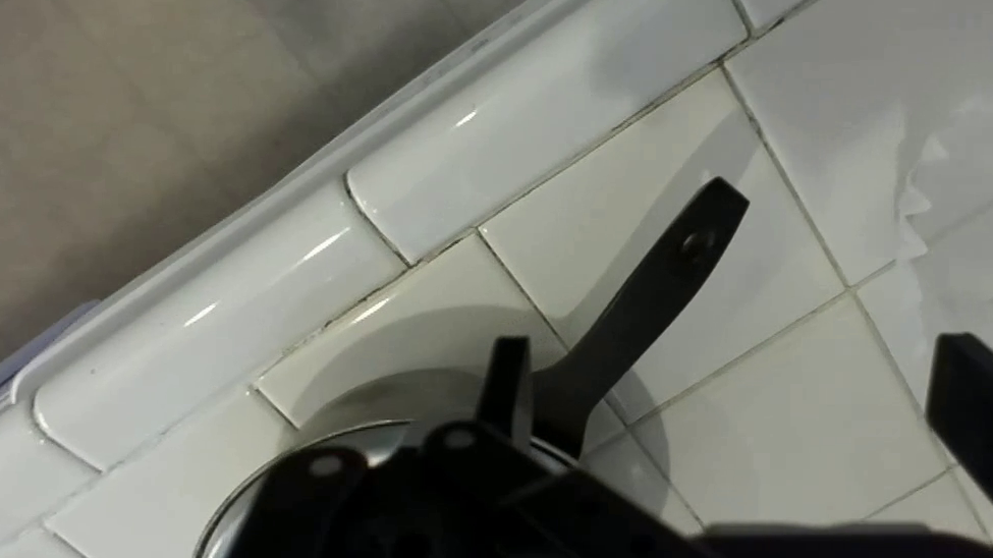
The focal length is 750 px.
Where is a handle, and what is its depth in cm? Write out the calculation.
Position in the image: (660, 287)
Endpoints: (539, 437), (725, 181)
Span in the image = √((725 − 539)² + (437 − 181)²) = 316 px
True span ≈ 10.5 cm
Depth = focal length × true span ÷ span in the image = 750 × 10.5 ÷ 316 = 24.9 cm
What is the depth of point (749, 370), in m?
0.321
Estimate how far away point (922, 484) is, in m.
0.353
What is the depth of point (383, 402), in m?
0.287
